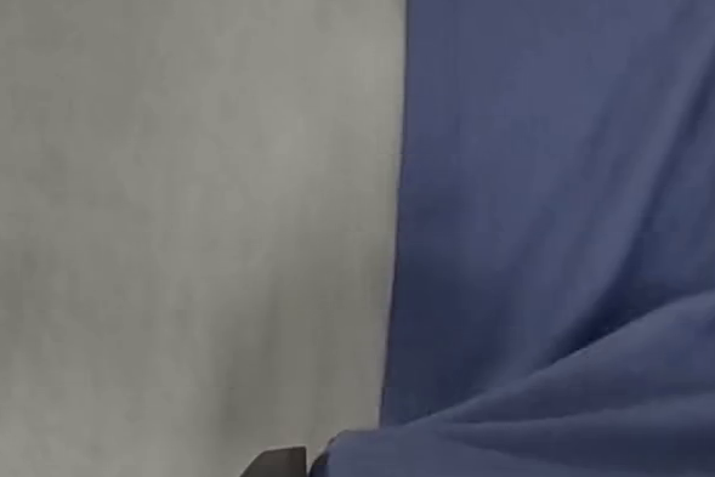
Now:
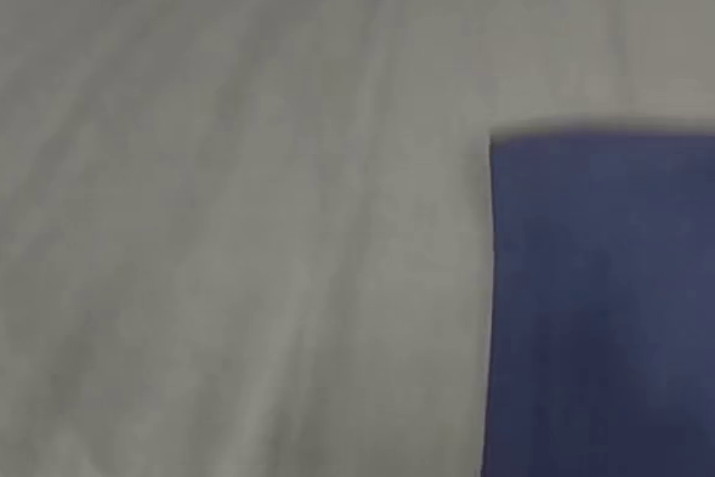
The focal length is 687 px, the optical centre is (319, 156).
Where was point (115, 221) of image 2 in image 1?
out of view
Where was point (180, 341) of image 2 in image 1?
out of view
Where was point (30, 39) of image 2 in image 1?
out of view
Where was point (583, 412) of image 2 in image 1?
out of view
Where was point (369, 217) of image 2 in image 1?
out of view
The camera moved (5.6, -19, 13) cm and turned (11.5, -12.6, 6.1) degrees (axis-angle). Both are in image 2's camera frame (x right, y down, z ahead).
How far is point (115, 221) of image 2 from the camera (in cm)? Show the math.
Same point in image 1: out of view, so can't triangulate
Depth by eye ≈ 32.5 cm
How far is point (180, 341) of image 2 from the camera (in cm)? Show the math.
Same point in image 1: out of view, so can't triangulate
Depth by eye ≈ 26.8 cm
